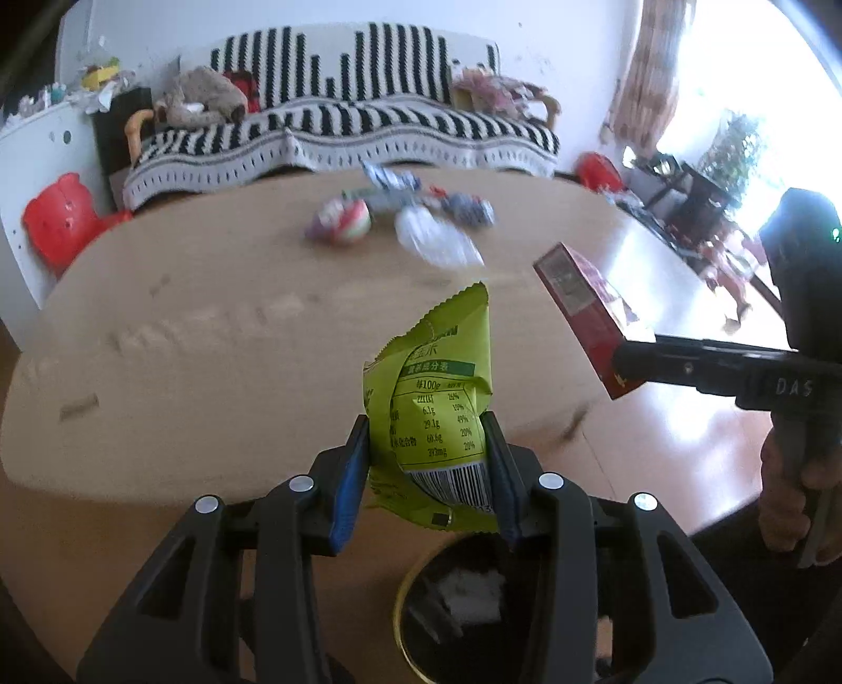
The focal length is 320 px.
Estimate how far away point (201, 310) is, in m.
0.26
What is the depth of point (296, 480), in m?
0.08
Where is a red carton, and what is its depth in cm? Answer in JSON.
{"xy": [600, 319], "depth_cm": 14.8}
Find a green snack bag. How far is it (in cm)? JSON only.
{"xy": [428, 383], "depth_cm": 10.4}
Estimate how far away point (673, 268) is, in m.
0.46
